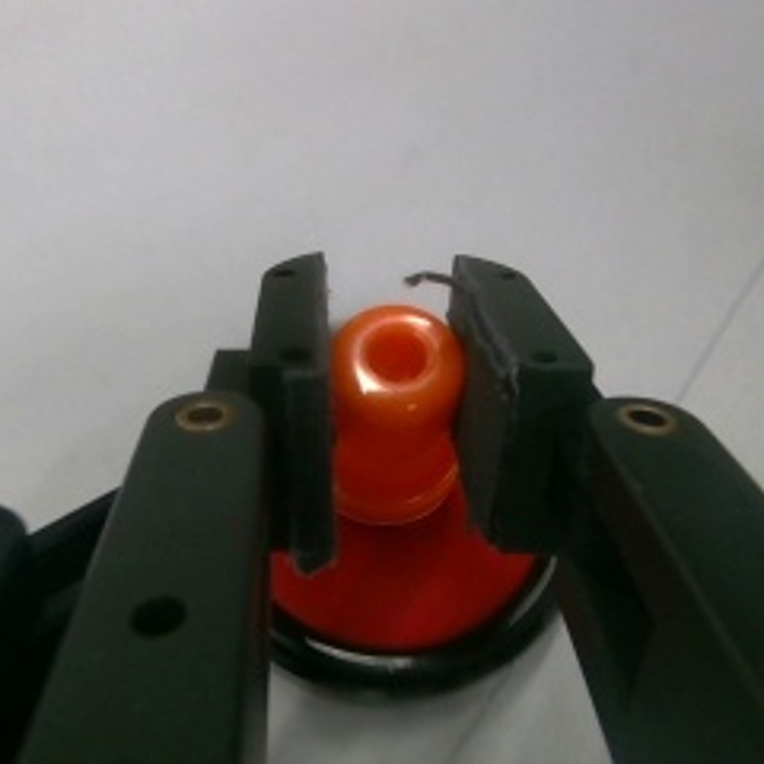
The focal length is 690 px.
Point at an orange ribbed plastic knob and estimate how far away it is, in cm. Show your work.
Location: (393, 348)
Edges: (397, 307), (397, 523)
Apparent size = 523 − 307 = 216 px
True size ≈ 3.3 cm
Depth = focal length × true size / apparent size = 690 × 3.3 / 216 = 10.5 cm
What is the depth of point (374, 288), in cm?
15.8
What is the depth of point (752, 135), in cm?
19.2
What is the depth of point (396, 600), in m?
0.108
